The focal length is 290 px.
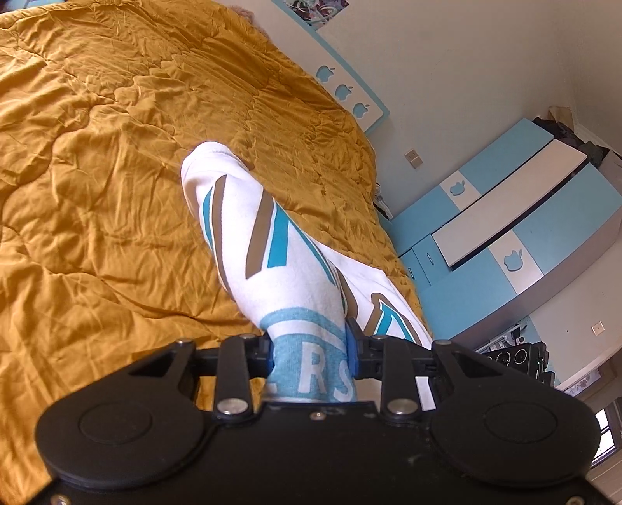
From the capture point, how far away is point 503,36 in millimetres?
1359

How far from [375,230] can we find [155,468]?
111.4 centimetres

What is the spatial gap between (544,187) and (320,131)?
1587 millimetres

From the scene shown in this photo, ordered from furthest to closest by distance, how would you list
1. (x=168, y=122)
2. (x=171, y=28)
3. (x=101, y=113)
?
(x=171, y=28), (x=168, y=122), (x=101, y=113)

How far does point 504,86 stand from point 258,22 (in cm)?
187.9

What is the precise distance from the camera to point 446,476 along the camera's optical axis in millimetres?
39

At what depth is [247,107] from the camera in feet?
3.068

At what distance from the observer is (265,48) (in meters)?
1.123

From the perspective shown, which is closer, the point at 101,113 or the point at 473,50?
the point at 101,113

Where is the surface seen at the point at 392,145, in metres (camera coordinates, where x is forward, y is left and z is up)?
(2.013, -0.548, 0.808)

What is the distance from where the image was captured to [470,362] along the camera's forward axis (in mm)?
79

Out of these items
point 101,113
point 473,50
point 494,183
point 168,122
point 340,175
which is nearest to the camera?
point 101,113

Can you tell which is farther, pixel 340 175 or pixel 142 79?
pixel 340 175

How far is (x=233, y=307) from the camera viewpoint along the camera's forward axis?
35.0cm

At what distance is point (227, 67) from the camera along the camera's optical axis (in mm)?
1007

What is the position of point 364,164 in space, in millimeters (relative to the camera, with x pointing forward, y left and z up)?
(1578, -253, 508)

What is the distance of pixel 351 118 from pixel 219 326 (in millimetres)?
1611

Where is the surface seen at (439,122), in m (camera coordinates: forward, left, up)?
(1.907, -0.915, 0.996)

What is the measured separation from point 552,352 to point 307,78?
2.396 meters

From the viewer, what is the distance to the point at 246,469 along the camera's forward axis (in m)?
0.042

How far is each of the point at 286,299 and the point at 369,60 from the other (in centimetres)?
192.9

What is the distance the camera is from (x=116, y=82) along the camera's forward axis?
392 millimetres

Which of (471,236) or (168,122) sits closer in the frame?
(168,122)
